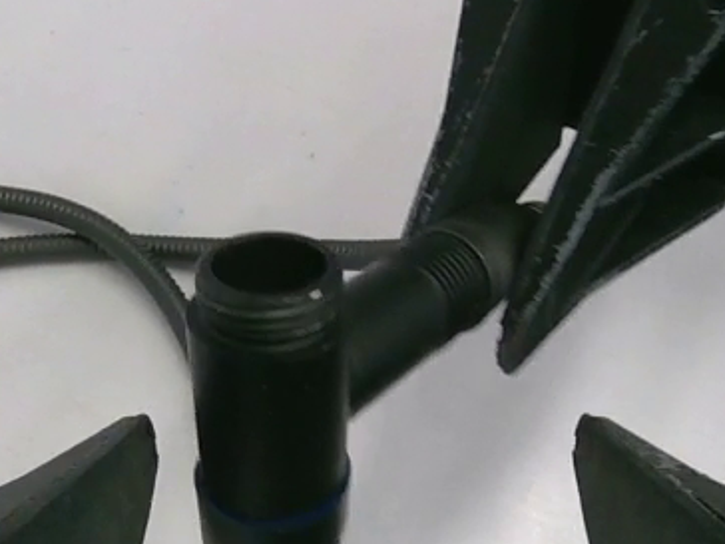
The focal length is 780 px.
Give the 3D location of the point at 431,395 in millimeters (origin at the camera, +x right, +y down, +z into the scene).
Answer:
(32, 57, 358)

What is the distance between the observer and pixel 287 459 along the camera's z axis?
0.107m

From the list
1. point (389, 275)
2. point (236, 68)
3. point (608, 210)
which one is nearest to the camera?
point (389, 275)

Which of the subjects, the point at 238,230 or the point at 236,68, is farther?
the point at 236,68

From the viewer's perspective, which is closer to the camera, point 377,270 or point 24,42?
point 377,270

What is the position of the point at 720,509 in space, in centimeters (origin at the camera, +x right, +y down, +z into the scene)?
(4.6, 3.0, 9.6)

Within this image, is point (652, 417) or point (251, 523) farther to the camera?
point (652, 417)

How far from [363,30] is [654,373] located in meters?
0.263

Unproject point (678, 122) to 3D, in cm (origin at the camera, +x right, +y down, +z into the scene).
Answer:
(6.6, -3.1, 16.5)

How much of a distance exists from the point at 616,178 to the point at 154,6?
0.408 metres

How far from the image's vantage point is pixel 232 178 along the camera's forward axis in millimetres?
422

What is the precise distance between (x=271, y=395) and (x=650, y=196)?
0.116 metres

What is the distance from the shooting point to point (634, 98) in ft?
0.481

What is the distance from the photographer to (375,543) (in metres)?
0.322

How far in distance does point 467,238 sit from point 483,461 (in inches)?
8.42

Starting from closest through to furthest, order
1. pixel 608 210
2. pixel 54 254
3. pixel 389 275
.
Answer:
pixel 389 275
pixel 608 210
pixel 54 254

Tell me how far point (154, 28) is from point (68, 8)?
0.056 m

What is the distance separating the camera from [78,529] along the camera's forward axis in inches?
4.13

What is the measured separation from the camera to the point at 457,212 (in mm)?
163

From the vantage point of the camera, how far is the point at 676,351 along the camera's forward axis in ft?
1.229

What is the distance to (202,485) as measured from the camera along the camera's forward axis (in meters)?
0.114

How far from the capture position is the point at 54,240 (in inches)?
15.35

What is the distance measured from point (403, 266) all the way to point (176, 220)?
29.0 cm
